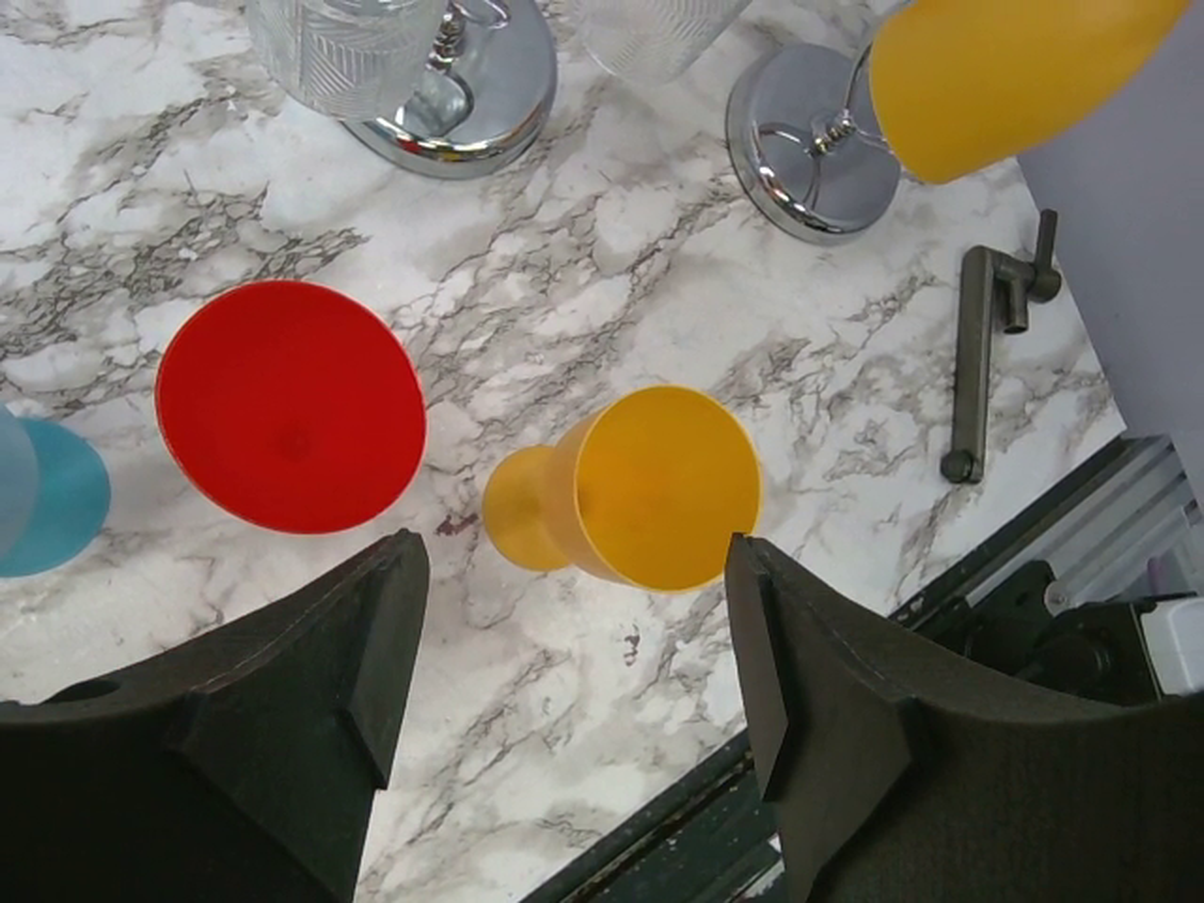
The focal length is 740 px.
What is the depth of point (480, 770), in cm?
41.5
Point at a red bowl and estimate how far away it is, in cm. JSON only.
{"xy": [286, 390], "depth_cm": 24.9}
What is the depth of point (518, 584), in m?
0.434
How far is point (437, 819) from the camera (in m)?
0.404
